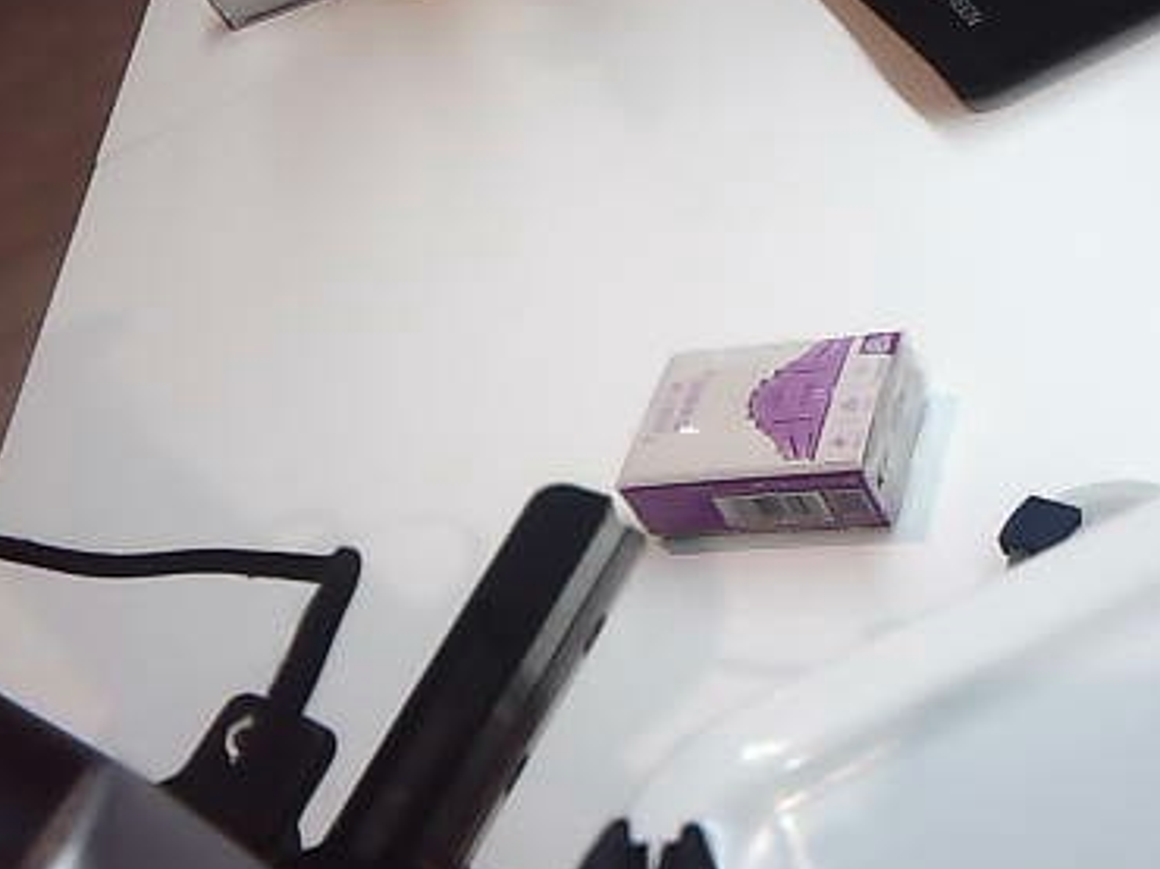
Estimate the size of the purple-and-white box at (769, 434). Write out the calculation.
Real size ≈ 8.0 cm
Endpoints: (635, 440), (917, 428)
Size in the image = √((917 - 635)² + (440 - 428)²) = 282 px
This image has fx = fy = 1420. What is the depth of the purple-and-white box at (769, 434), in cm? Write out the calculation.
Distance from the camera = focal length · real size / size in the image = 1420 · 8.0 / 282 = 40.3 cm
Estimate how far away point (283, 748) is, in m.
0.184
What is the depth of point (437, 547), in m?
0.448
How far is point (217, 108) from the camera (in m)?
0.833
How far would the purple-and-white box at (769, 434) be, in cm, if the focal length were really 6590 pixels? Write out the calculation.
Distance from the camera = focal length · real size / size in the image = 6590 · 8.0 / 282 = 187.0 cm
